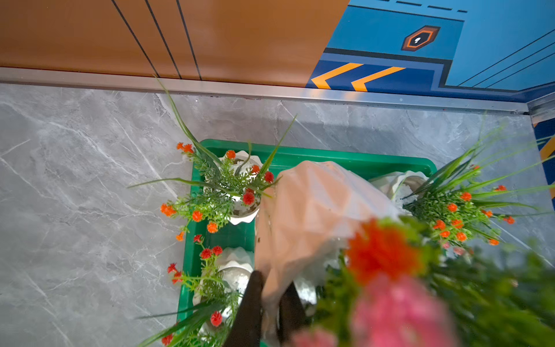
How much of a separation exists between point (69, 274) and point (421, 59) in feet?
2.028

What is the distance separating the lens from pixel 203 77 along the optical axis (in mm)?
360

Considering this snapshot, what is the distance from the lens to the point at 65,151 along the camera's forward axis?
29.2 cm

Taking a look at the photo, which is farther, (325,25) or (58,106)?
(58,106)

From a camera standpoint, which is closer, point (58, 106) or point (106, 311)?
point (106, 311)

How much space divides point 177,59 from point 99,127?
15.7 centimetres

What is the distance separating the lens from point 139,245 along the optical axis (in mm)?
285

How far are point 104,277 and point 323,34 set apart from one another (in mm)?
445

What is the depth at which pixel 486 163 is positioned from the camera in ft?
1.328

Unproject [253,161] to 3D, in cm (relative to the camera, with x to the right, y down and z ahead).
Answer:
(-2.4, -1.1, 24.7)

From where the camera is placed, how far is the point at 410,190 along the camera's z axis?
0.967 ft

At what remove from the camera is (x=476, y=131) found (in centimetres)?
41.5

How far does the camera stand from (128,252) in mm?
282

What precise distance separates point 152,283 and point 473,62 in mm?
624

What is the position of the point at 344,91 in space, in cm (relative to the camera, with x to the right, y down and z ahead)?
(15.1, -15.4, 40.3)

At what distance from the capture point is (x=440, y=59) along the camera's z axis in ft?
1.091

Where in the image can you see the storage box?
(330,156)

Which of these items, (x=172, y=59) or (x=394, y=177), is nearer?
(x=394, y=177)

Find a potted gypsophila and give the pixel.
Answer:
(315,210)
